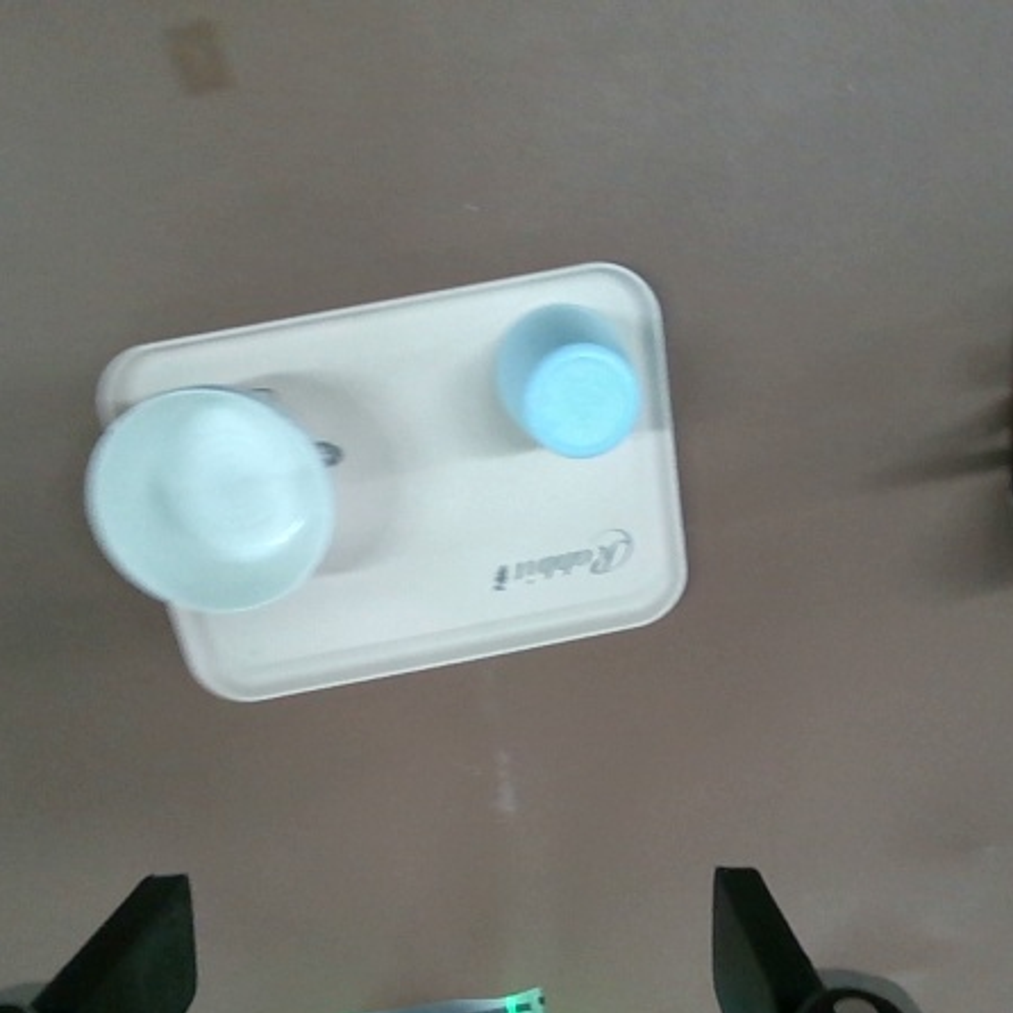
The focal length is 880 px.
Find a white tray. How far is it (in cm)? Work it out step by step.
Pixel: (484, 543)
Endpoints: (369, 306), (435, 663)
Size in pixels = √((435 - 369)² + (663 - 306)²) = 363 px
Physical size ≈ 21.9 cm
Distance = focal length × physical size / size in pixels = 880 × 21.9 / 363 = 53.1 cm
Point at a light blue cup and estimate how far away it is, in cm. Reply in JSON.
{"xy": [568, 391], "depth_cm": 41.7}
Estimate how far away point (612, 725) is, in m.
0.589
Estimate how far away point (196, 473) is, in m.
0.480
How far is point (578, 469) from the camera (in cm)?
52.0
